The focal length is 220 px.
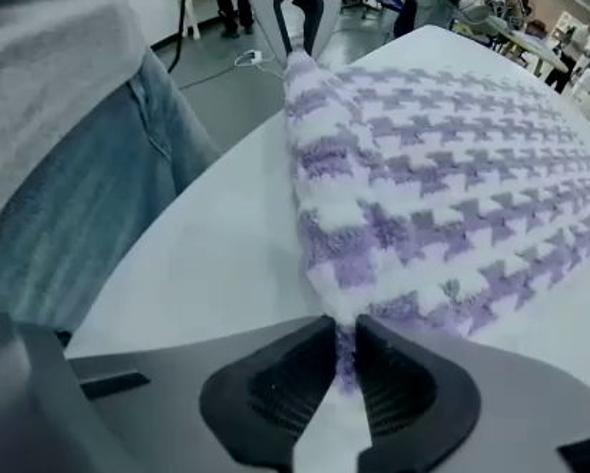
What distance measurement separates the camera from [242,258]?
0.162 m

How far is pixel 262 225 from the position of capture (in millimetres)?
169

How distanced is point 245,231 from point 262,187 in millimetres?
41

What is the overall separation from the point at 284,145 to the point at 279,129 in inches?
0.91

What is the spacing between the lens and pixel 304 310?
0.144 meters

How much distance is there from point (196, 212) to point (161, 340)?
10.2 centimetres

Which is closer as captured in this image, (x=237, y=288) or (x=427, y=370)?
(x=427, y=370)

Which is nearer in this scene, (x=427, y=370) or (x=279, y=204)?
(x=427, y=370)

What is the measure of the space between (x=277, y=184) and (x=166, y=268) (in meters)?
0.112

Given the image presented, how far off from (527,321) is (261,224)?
0.788 feet

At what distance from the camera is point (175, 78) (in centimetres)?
197.3

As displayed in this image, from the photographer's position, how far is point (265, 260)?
0.524 ft

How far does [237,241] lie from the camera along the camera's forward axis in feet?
0.550

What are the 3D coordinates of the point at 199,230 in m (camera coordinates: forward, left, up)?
(0.175, 0.077, 0.004)

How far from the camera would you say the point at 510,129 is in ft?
0.582

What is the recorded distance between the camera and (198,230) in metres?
0.175

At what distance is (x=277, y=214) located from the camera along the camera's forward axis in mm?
171

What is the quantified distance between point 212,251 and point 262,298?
5.3 centimetres

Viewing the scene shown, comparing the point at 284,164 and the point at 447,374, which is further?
the point at 284,164

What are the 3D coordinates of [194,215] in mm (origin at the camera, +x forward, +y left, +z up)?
(180, 85, 16)

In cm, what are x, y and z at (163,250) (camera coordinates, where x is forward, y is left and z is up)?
(17.4, 10.8, -1.3)
